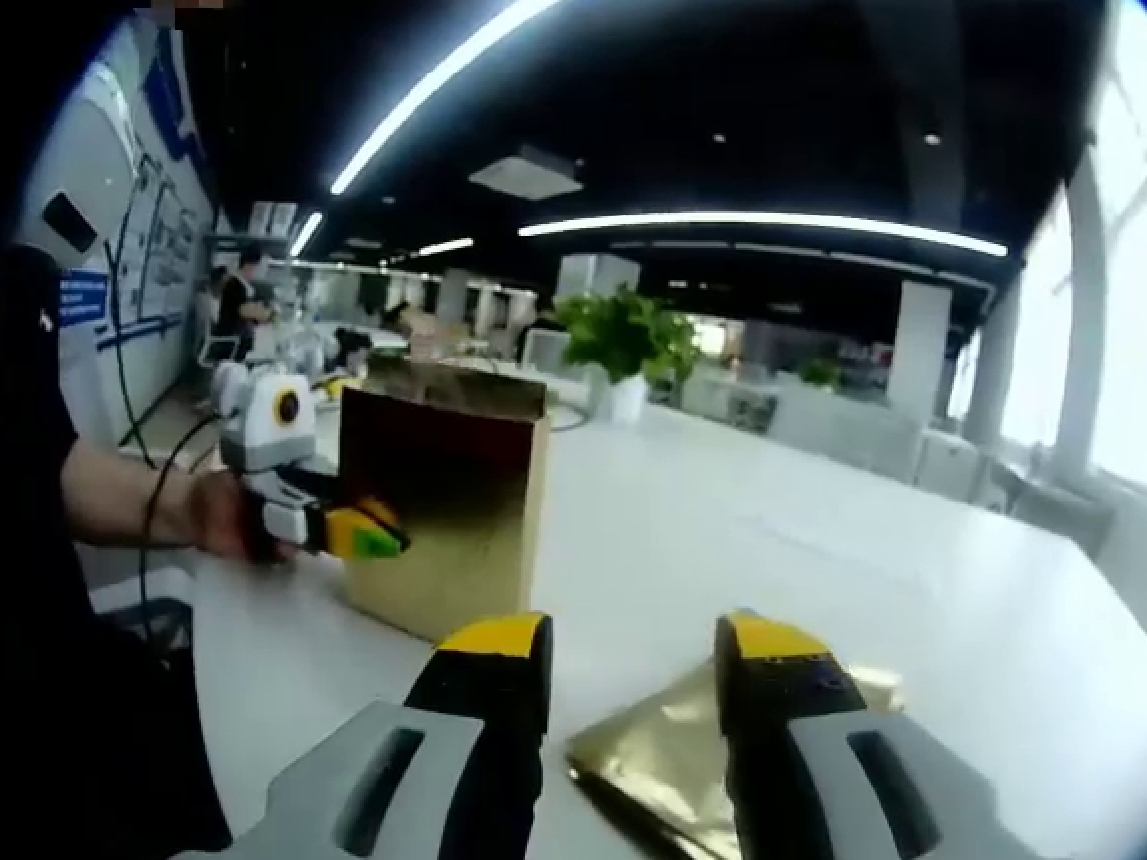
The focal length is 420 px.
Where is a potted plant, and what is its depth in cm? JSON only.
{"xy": [637, 342], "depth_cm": 92.9}
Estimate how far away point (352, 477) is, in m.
0.204
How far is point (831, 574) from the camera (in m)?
0.403
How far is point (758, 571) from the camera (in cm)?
39.7
